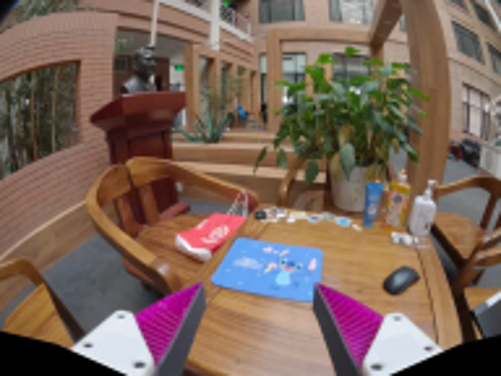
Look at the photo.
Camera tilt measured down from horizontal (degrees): 21 deg
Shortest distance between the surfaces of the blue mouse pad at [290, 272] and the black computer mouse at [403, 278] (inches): 6.5 inches
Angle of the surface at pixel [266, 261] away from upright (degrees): 89 deg
